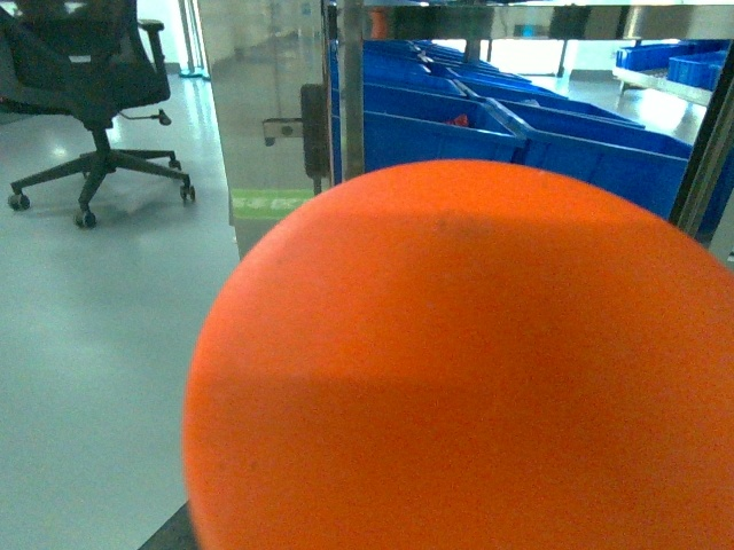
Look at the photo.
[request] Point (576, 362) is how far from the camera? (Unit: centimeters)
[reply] 6 centimeters.
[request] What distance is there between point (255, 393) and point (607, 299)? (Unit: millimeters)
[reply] 50 millimeters.
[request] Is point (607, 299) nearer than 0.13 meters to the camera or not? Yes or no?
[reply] Yes.
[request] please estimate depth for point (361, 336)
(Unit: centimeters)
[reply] 6 centimeters.
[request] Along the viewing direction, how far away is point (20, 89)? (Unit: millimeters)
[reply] 1422 millimeters.
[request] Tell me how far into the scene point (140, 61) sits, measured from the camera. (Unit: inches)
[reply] 63 inches.
